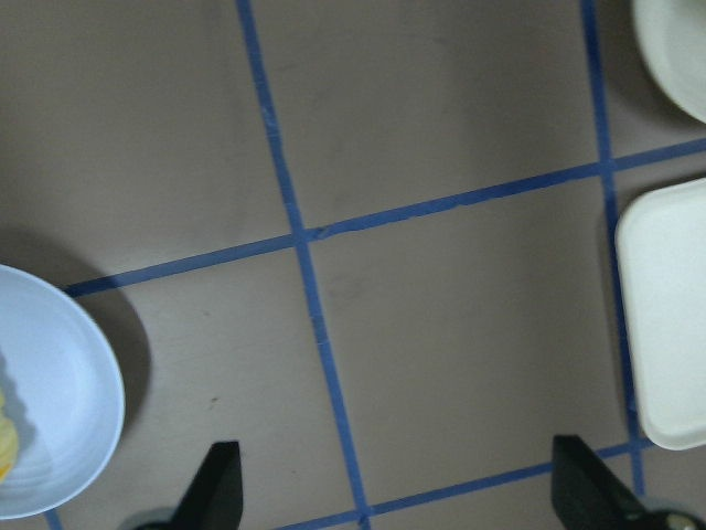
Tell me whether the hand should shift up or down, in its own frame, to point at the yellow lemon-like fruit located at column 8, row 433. down
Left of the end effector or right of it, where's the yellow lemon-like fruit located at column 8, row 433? left
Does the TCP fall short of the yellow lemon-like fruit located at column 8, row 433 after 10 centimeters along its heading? yes
